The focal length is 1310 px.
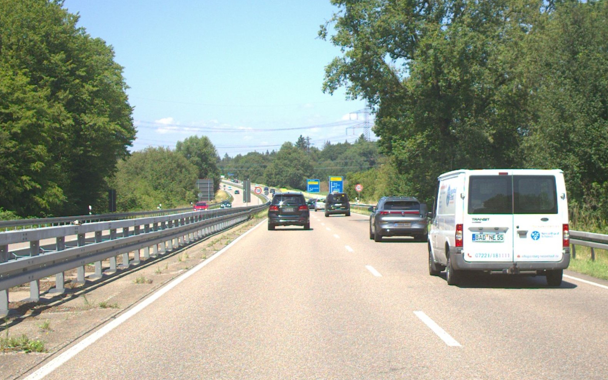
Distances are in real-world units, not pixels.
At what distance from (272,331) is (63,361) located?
3.48 metres

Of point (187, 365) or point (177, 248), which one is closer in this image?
point (187, 365)

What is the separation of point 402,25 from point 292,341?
5965 cm

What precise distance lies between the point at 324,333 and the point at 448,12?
195 feet

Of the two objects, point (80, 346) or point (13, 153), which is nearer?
point (80, 346)

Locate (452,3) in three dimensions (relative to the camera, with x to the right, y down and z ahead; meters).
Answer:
(8.18, -10.17, 72.20)

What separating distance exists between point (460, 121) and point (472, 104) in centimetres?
348

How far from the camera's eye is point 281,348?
13.4 meters

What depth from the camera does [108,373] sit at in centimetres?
1149

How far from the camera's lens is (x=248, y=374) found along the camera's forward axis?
11.4m

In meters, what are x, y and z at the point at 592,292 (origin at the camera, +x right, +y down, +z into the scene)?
(4.89, 1.73, 22.19)

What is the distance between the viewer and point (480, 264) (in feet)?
67.1

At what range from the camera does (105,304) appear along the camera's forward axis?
1936 centimetres

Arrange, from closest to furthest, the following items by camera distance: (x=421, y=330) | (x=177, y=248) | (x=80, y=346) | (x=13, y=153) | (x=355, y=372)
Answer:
(x=355, y=372) → (x=80, y=346) → (x=421, y=330) → (x=177, y=248) → (x=13, y=153)

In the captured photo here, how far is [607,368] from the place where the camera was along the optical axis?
39.3 ft

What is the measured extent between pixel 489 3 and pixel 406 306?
5553 centimetres

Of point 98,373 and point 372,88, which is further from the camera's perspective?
point 372,88

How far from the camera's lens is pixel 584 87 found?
46.6m

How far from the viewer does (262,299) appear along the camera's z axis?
20.5 m

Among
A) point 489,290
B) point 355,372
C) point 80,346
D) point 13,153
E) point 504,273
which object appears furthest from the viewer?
point 13,153

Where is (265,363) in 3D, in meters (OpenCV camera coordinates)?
(-0.36, 1.60, 12.22)

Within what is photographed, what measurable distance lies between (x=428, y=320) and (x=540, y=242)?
4447 millimetres

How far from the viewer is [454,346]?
539 inches
